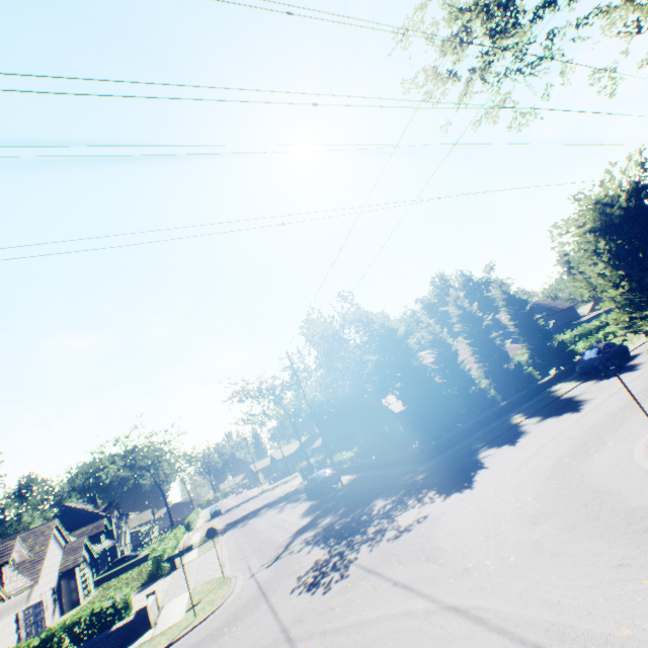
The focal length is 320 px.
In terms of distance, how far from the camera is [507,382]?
2680cm

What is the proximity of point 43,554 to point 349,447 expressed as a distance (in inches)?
1434

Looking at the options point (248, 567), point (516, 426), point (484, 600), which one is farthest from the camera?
point (516, 426)

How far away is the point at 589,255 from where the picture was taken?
7.33 m

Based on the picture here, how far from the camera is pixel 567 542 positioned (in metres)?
6.61

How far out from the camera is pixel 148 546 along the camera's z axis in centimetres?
6138

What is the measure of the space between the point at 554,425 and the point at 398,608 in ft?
40.8

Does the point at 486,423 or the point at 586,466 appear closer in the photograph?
the point at 586,466

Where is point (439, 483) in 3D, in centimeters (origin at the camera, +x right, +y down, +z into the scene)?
(524, 721, 1466)

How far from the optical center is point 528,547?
7055 mm

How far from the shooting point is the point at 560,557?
6270mm

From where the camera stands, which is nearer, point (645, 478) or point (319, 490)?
point (645, 478)

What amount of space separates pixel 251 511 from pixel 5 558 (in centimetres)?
2186

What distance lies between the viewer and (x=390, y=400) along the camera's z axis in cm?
3903

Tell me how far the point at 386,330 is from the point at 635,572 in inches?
819

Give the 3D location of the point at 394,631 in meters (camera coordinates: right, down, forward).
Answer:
(1.39, 6.06, 6.39)

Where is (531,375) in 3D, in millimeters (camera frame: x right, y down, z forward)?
(16486, 4071, 25797)

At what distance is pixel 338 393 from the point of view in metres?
28.5

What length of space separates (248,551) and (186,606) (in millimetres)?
5600

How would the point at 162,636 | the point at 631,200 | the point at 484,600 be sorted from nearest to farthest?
the point at 484,600 → the point at 631,200 → the point at 162,636

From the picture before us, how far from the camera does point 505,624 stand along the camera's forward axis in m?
5.31

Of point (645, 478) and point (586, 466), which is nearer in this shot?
point (645, 478)

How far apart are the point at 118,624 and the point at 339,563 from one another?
9.85 meters
